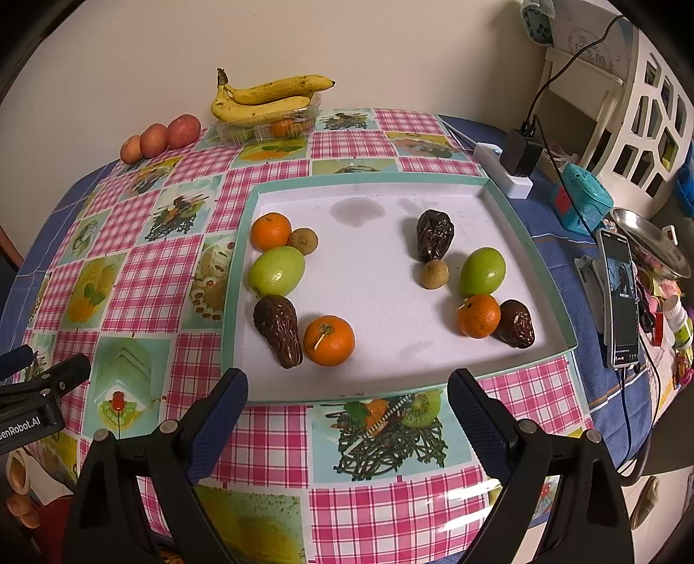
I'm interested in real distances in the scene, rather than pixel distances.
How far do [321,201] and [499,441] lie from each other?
11.06 inches

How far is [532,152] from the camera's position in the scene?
25.2cm

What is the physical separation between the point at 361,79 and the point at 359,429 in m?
0.580

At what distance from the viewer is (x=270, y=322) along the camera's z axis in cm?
18.0

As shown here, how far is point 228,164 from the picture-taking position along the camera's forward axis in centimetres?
33.3

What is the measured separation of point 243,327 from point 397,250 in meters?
0.156

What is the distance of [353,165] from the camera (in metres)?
0.317

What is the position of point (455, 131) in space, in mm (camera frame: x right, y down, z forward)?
(211, -320, 406)

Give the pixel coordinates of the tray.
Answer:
[237,277]

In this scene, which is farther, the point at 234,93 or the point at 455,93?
the point at 455,93

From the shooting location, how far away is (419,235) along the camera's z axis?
0.235 metres

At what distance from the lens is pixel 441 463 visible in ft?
0.492

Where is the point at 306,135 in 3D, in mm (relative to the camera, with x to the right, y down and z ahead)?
(-66, -274, 385)

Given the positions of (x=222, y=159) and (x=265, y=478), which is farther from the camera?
(x=222, y=159)

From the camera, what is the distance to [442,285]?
0.217 metres

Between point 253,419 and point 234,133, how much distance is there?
42.0 cm

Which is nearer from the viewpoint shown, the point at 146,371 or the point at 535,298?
the point at 146,371

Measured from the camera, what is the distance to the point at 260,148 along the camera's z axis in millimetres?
359
